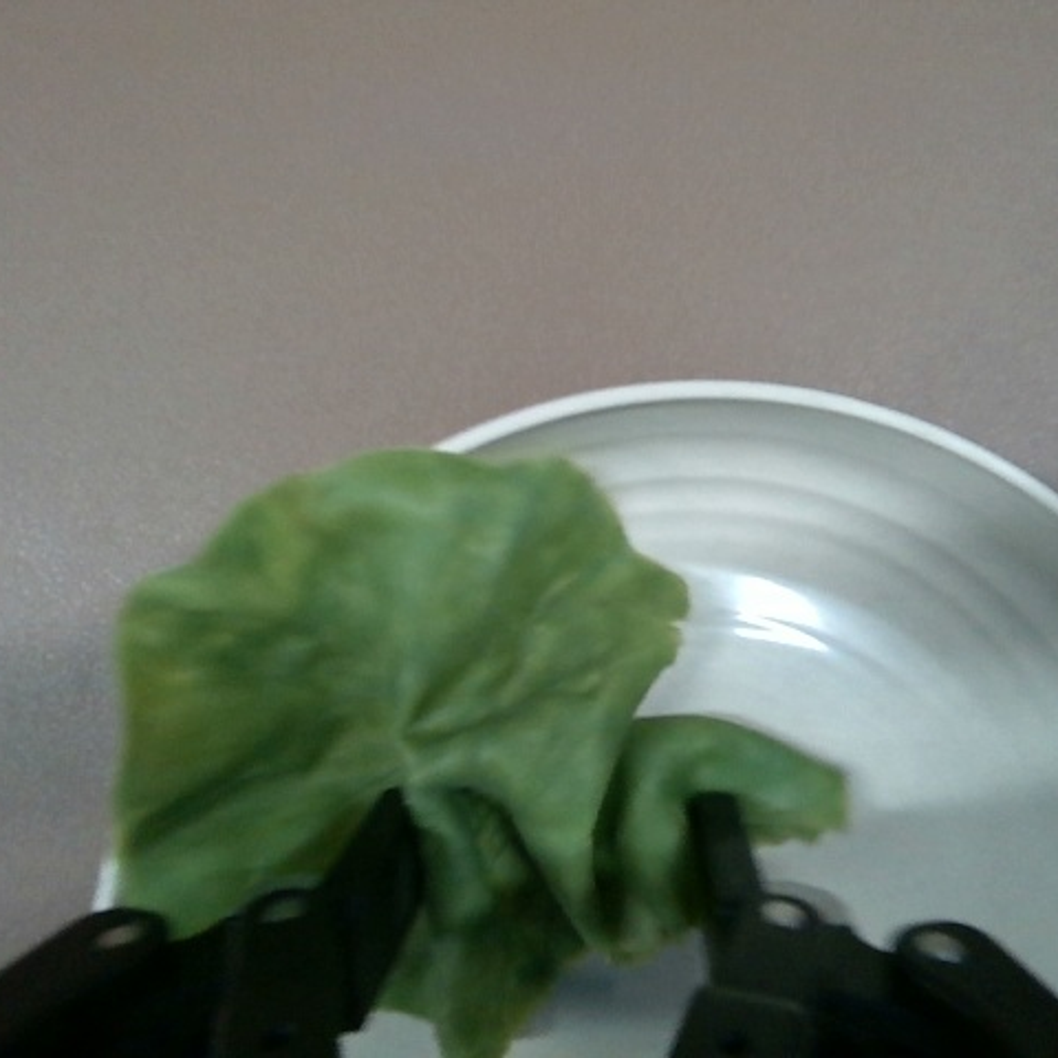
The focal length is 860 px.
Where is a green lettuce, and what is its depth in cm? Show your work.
Location: (441, 627)
Edge pixels: (232, 517), (572, 959)
Size in pixels = √((572 - 232)² + (959 - 517)²) = 558 px
Real size ≈ 9.2 cm
Distance = focal length × real size / size in pixels = 860 × 9.2 / 558 = 14.2 cm
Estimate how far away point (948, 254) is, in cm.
17.2
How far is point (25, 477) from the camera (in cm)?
16.1
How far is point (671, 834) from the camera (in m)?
0.139
